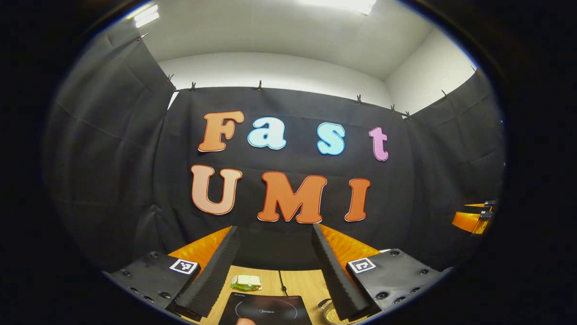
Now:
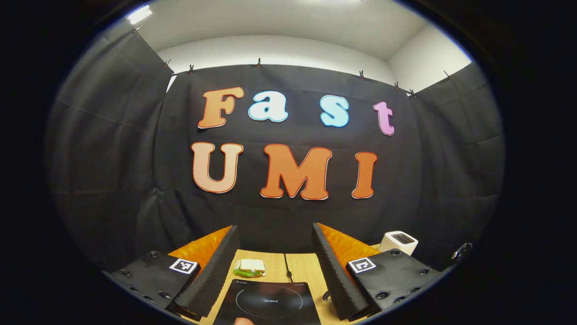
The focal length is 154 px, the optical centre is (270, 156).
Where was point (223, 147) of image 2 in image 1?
[222, 172]
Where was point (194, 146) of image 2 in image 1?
[193, 168]
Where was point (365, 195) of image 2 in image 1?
[357, 218]
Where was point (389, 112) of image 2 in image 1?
[384, 138]
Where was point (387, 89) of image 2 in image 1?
[383, 114]
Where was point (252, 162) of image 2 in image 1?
[250, 188]
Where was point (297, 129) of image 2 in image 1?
[294, 157]
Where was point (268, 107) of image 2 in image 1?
[267, 134]
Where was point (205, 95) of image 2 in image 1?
[206, 117]
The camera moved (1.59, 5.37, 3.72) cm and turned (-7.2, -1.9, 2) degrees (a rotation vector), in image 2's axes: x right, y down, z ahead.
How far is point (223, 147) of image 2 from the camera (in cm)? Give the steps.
In image 1: (222, 172)
Lens distortion: small
Corrected for the turn = (222, 172) rotated by (7.2, 1.9, -2) degrees = (228, 154)
Disparity in y = 154 − 147 = 7 px, too small to triangulate
Depth ≈ 78.8 cm
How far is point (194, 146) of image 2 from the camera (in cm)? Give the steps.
In image 1: (193, 168)
Lens distortion: too large to triangulate
Depth ≈ 80.2 cm
